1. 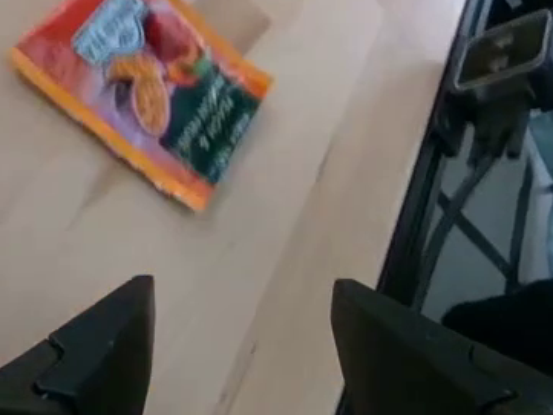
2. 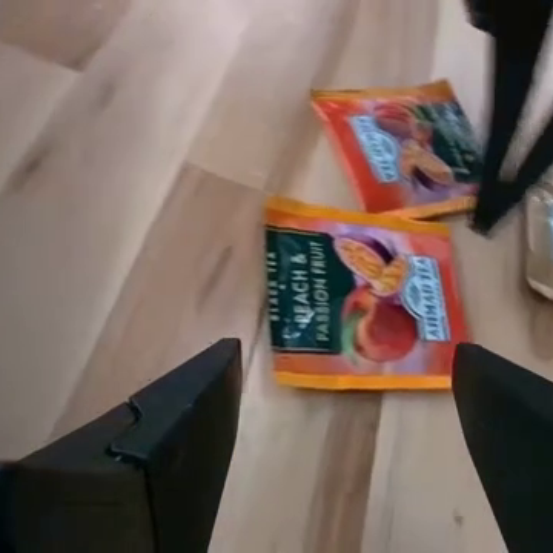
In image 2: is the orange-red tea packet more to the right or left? Right.
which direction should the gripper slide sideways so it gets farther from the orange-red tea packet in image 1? Right.
